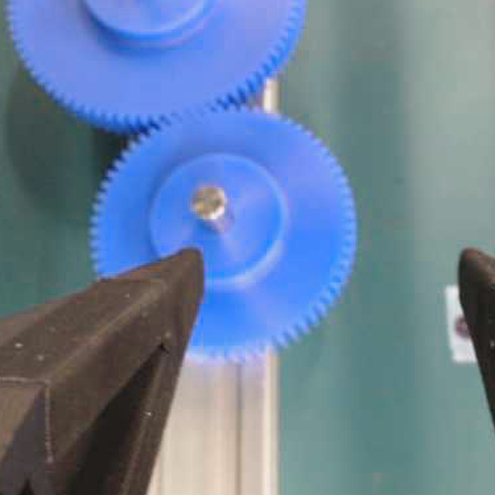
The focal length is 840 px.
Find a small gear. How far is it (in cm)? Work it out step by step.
Position in the image: (242, 186)
Opposite edges: (132, 142), (328, 310)
Apparent size = √((328 − 132)² + (310 − 142)²) = 258 px
True size ≈ 10.2 cm
Depth = focal length × true size ÷ apparent size = 840 × 10.2 ÷ 258 = 33.2 cm
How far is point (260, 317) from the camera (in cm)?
31.2
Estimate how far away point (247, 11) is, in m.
0.344
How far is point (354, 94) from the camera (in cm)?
42.4
